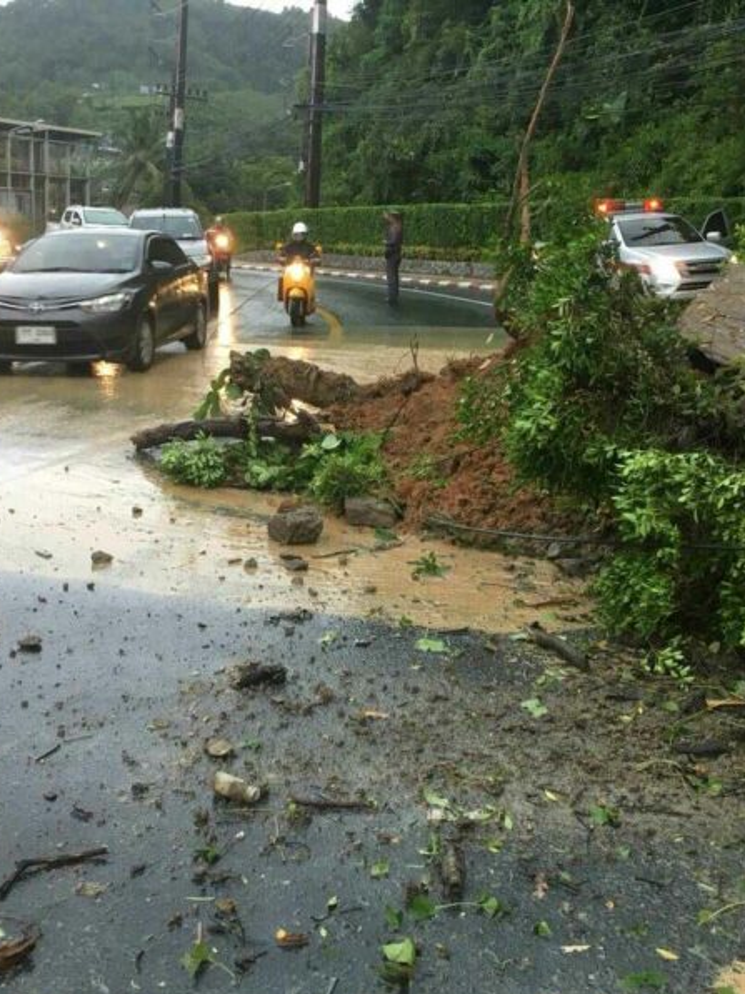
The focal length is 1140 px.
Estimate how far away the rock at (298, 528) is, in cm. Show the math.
Edges: (266, 526), (323, 526)
Actual span ≈ 32.1 cm
Span in pixels = 323 - 266 = 57 px
Distance = focal length * actual span / span in pixels = 1140 * 32.1 / 57 = 642.0 cm
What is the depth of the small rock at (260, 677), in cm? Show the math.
Edges: (233, 677), (287, 672)
Actual span ≈ 21.8 cm
Span in pixels = sqrt((287 - 233)^2 + (677 - 672)^2) = 54 px
Distance = focal length * actual span / span in pixels = 1140 * 21.8 / 54 = 460.2 cm
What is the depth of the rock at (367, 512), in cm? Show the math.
Edges: (343, 510), (398, 515)
Actual span ≈ 33.6 cm
Span in pixels = sqrt((398 - 343)^2 + (515 - 510)^2) = 55 px
Distance = focal length * actual span / span in pixels = 1140 * 33.6 / 55 = 696.4 cm
